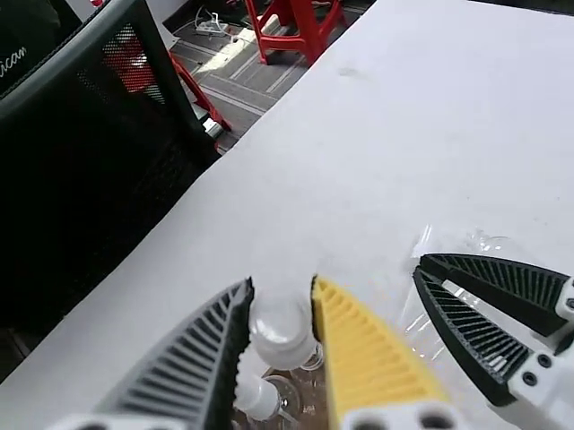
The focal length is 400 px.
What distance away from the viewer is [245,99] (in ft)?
6.272

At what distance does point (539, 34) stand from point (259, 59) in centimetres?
167.7

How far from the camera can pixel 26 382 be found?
0.437 meters

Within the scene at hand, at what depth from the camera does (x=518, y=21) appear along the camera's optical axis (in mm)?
602

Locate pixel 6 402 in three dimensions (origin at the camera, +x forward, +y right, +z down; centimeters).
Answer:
(42.8, -29.9, 19.9)

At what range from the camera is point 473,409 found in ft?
1.082

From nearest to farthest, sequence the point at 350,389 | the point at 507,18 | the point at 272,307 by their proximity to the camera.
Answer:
the point at 350,389, the point at 272,307, the point at 507,18

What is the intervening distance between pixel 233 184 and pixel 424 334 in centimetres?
30.0

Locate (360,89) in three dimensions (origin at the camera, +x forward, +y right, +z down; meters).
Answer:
(0.593, 0.107, -0.186)

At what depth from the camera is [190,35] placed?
2413mm

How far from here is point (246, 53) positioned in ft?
7.064

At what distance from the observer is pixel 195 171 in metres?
0.699

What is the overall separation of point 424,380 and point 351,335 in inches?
0.92

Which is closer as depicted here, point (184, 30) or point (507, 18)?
point (507, 18)

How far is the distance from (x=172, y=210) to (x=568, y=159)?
1.549 feet

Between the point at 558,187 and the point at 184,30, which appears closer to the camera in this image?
the point at 558,187

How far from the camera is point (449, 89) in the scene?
0.551 meters

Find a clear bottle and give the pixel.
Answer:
[264,396]
